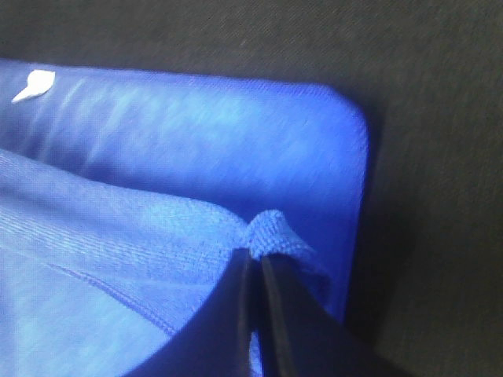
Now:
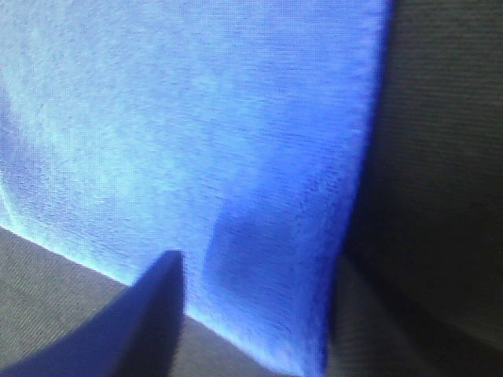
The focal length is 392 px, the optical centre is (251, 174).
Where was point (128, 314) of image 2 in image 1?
on the gripper
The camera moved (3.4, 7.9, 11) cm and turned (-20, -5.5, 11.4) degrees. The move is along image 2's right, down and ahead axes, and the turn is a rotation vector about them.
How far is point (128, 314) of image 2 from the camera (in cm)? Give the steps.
Same point in image 1: it moves with the camera, so can't triangulate
Depth ≈ 8.1 cm
